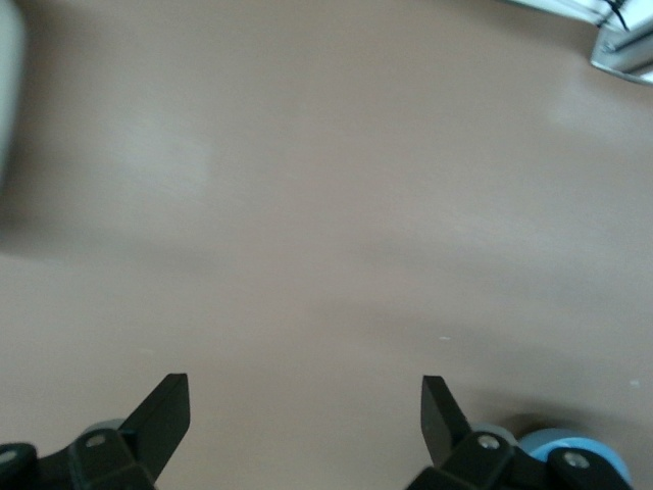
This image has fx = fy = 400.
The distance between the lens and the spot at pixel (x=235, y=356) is 44.8 centimeters.
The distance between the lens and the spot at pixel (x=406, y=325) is 45.6 centimeters.
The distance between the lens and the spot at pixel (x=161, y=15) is 40.6 centimeters.
